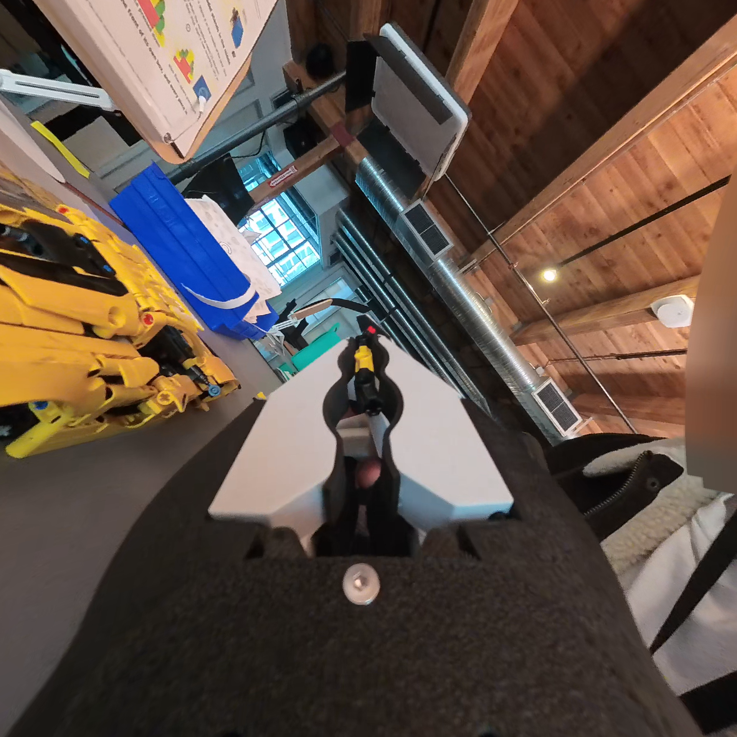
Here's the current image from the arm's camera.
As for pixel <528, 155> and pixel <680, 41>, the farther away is pixel <528, 155>.
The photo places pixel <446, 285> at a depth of 13 feet.
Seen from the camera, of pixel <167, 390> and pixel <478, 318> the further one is pixel <478, 318>.
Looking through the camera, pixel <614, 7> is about 6 feet away.
